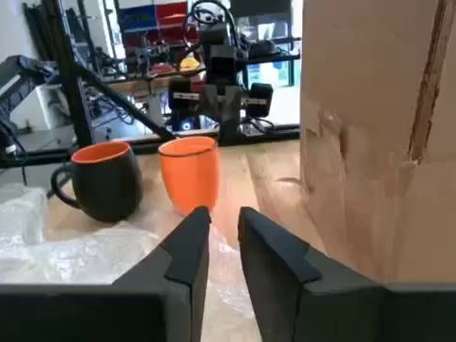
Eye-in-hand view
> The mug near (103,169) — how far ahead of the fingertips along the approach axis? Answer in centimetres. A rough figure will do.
27 cm
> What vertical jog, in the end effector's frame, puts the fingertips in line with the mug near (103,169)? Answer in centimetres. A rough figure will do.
8 cm down
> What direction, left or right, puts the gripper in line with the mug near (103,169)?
left
